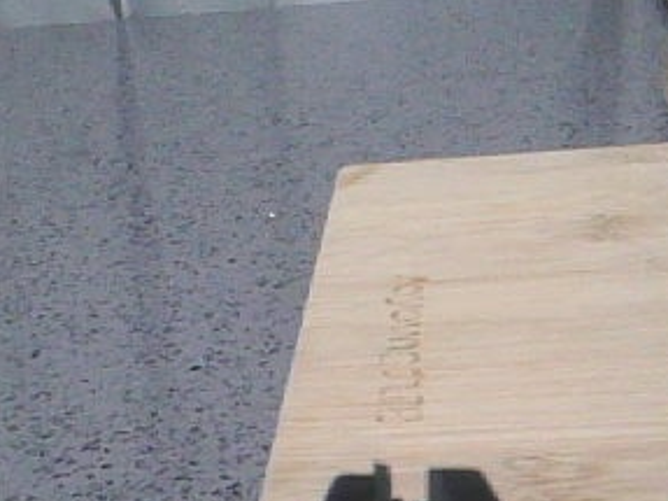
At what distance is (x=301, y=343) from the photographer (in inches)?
10.74

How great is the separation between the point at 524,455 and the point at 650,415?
29 mm

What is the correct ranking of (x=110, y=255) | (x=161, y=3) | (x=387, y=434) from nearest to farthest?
1. (x=387, y=434)
2. (x=110, y=255)
3. (x=161, y=3)

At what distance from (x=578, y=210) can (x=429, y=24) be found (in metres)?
0.294

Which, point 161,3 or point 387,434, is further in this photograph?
point 161,3

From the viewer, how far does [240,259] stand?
361mm

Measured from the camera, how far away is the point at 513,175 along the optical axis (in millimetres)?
355

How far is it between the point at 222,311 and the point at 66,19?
39.0cm

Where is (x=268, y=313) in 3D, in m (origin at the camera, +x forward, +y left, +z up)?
(0.326, 0.018, -0.018)

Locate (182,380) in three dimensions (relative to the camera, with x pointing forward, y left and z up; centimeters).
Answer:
(29.6, 3.9, -3.4)

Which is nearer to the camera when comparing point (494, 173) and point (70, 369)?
point (70, 369)

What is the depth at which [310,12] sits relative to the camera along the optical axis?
0.647m

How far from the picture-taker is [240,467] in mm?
257

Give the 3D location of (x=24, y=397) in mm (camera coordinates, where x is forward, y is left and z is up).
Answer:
(298, 79, -38)

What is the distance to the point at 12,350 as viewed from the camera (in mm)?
323

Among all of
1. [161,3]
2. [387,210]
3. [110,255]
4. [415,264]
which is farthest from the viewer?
[161,3]

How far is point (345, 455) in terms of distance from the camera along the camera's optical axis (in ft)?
0.751

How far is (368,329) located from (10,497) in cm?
8.9

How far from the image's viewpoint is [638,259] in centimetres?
29.3

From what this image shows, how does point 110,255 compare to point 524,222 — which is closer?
point 524,222

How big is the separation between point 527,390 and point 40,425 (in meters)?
0.121

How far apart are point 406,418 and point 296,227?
149 millimetres

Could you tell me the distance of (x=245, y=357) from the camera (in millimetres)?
303
